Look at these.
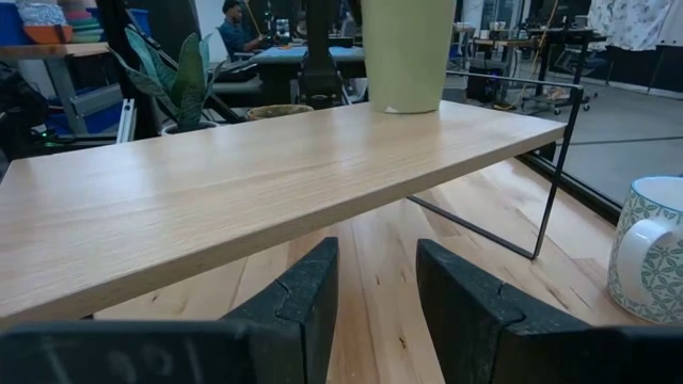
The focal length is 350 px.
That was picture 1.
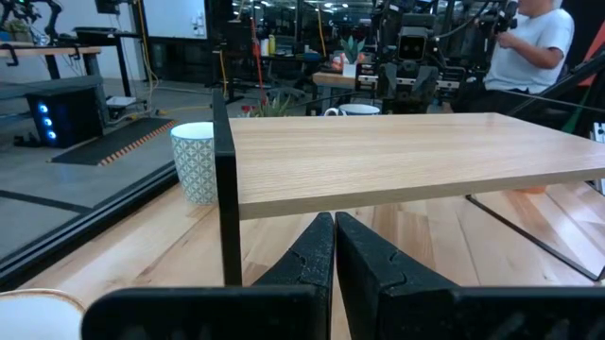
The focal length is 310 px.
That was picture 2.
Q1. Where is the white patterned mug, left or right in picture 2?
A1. left

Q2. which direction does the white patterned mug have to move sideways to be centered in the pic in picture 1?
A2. left

